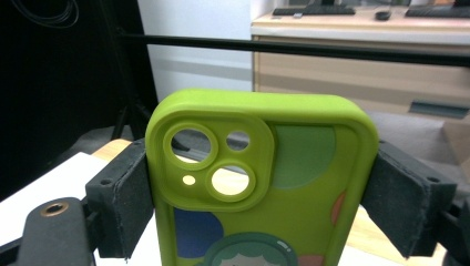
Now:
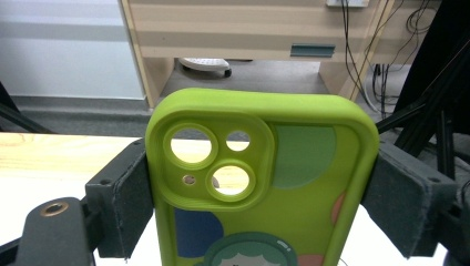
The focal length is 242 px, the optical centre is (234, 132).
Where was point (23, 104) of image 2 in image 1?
hidden
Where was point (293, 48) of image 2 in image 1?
[413, 104]
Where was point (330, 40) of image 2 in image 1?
[463, 101]
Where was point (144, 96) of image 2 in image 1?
hidden
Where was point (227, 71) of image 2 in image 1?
hidden
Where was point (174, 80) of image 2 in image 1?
hidden
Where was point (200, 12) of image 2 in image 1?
[319, 63]
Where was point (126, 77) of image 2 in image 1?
hidden
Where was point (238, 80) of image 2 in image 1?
hidden
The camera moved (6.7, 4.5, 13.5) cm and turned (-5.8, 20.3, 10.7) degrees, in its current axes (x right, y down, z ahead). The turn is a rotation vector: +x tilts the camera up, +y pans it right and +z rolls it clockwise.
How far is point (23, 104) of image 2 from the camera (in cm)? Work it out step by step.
Same point in image 1: hidden, so can't triangulate
Estimated depth ≈ 145.9 cm
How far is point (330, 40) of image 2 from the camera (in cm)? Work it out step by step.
Same point in image 1: (463, 101)
Lens distortion: small
With the camera's turn undone = (463, 101) rotated by (5.8, -20.3, -10.7) degrees = (331, 58)
Shift in y = 58 − 40 = 18 px
Pixels from centre = 58 − 132 = -74 px
Depth = (focal length × move down − pixels from centre × move ahead) ÷ shift = (242 × 4.5 − (-74) × 13.5) ÷ 18 = (1089 − (-999)) ÷ 18 = 2088 ÷ 18 = 116.0 cm
